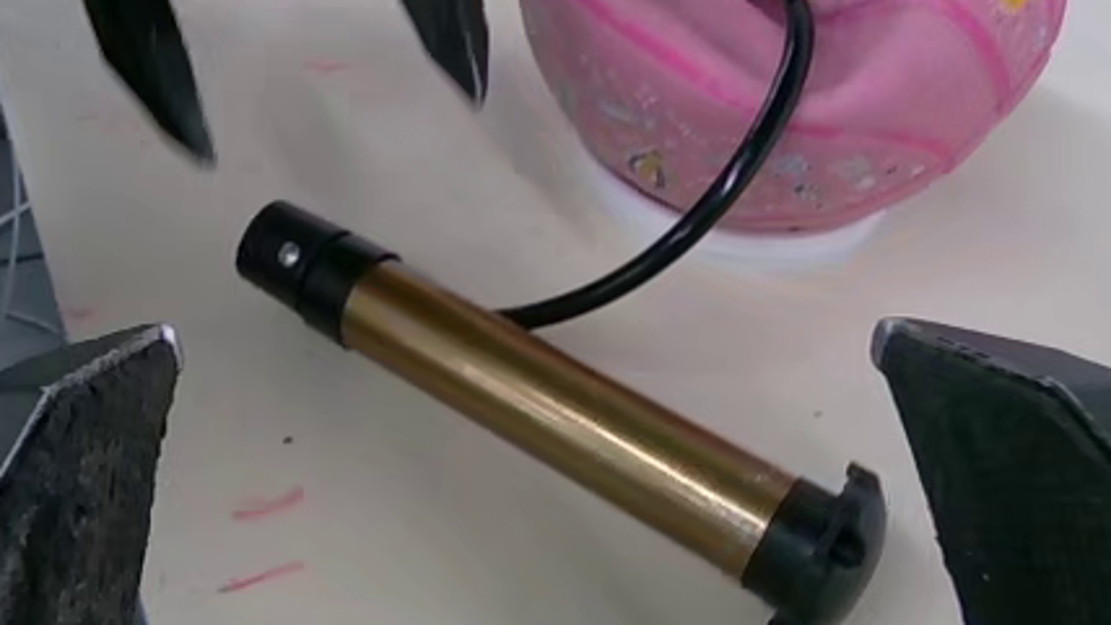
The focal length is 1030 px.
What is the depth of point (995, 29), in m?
0.27
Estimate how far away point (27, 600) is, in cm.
6.8
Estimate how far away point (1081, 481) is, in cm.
7.1
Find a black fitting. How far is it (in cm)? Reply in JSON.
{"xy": [813, 558], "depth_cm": 22.2}
